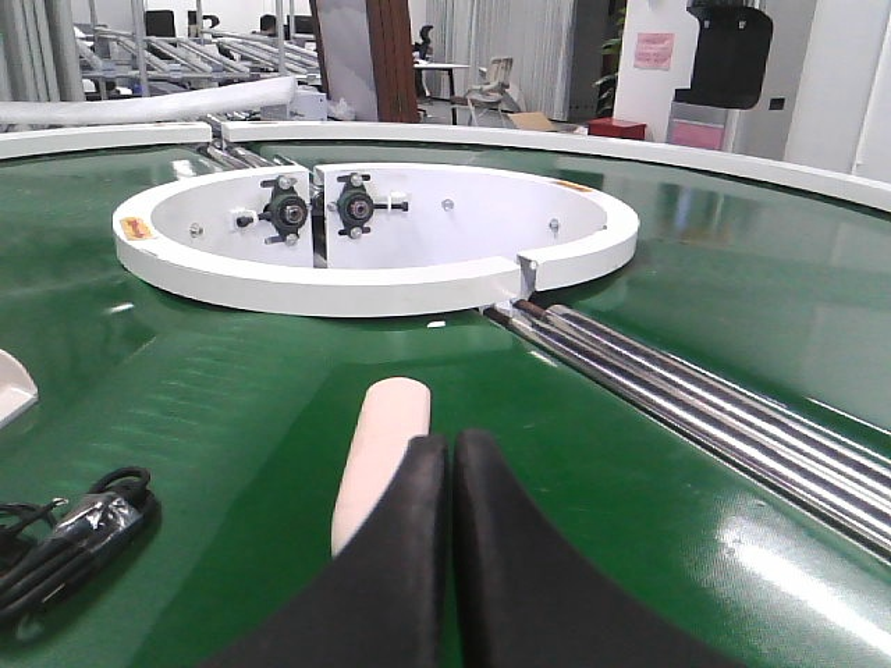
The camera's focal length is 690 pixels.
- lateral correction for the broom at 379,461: left
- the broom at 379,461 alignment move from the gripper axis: left by 2.9 centimetres and down by 11.4 centimetres
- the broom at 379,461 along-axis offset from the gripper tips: 17.9 centimetres
